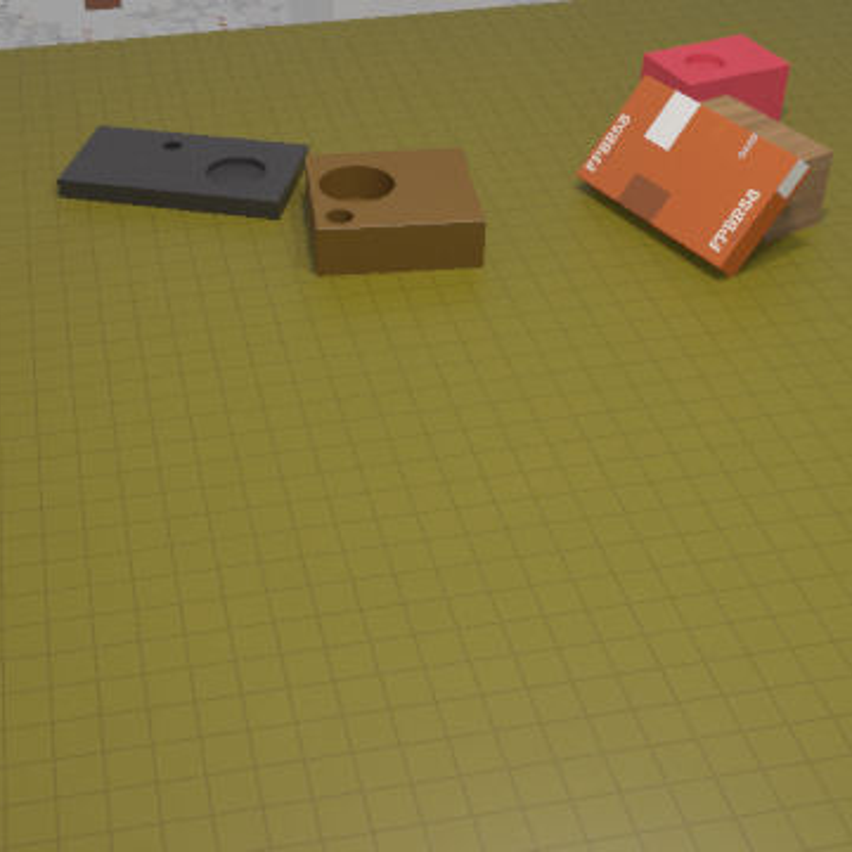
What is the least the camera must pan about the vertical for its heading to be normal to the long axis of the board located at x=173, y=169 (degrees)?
10
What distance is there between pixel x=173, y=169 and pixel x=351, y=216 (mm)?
148
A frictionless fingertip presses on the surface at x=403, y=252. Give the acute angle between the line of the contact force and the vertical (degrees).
90
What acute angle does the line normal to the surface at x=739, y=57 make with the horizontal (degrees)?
90
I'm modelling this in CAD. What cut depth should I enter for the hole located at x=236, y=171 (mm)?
5
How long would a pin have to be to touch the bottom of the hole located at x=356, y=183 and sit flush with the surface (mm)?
23
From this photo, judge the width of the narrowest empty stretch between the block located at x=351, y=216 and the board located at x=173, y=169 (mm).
10
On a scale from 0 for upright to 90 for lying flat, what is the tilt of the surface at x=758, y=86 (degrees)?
0
